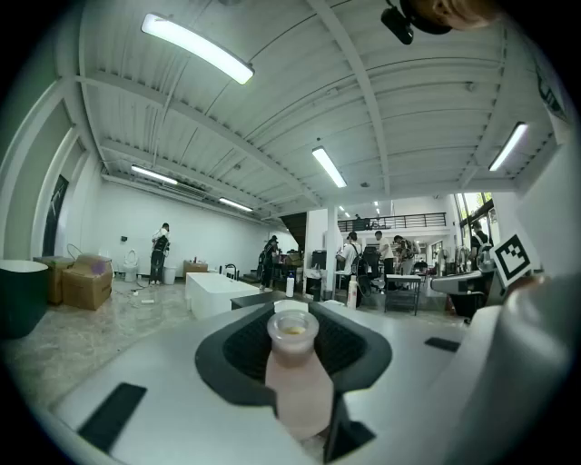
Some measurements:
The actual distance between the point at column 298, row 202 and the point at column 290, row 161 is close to 2.22 metres.
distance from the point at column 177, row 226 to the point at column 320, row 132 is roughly 4.93 metres
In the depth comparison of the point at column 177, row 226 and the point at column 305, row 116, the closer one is the point at column 305, row 116.
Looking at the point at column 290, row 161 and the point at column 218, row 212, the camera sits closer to the point at column 290, row 161.
